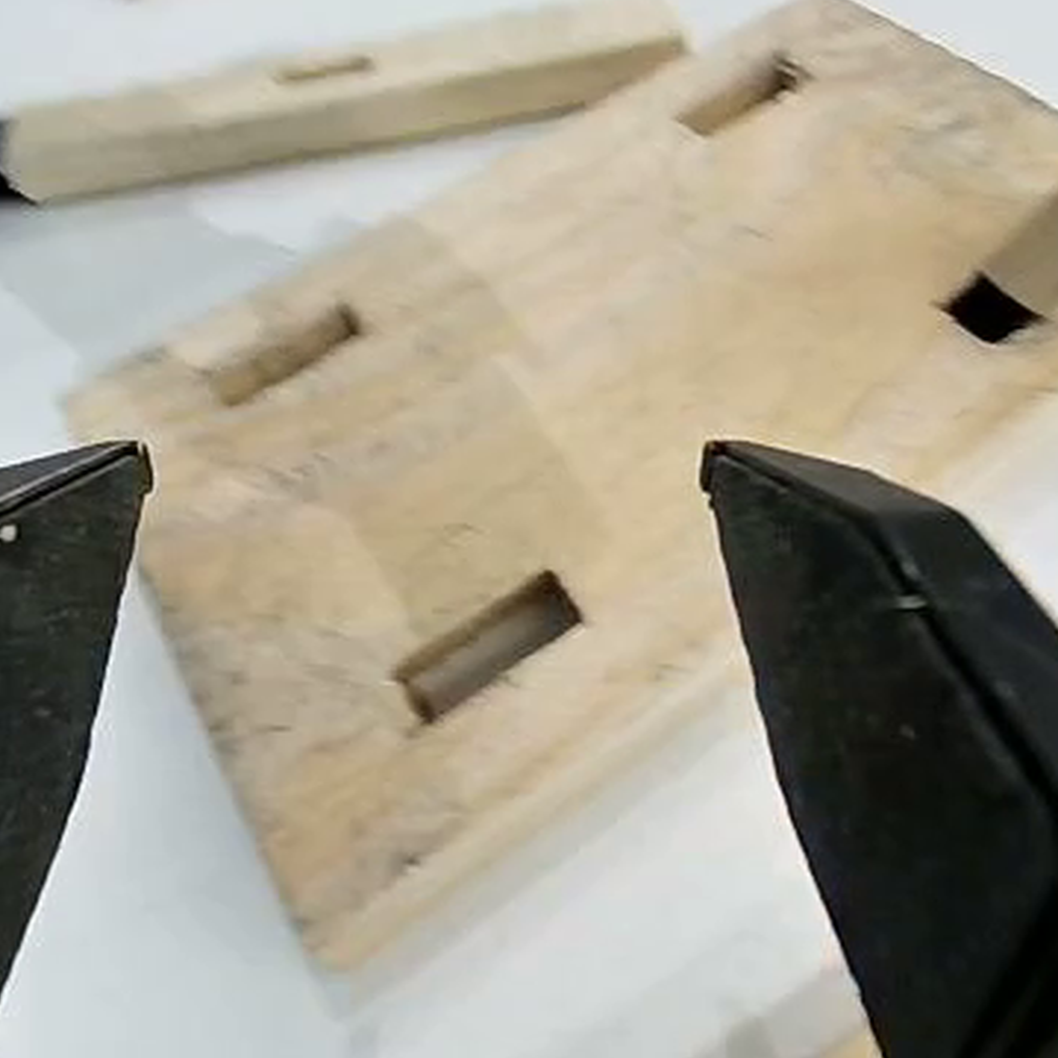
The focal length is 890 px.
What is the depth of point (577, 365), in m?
0.196
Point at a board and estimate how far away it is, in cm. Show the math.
Location: (427, 445)
Endpoints: (194, 692), (1042, 105)
Size in the image = sqrt((1042 - 194)**2 + (692 - 105)**2) = 1031 px
Real size ~ 23.5 cm
Depth = focal length * real size / size in the image = 890 * 23.5 / 1031 = 20.3 cm
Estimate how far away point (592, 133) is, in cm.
23.8
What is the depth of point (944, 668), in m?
0.059
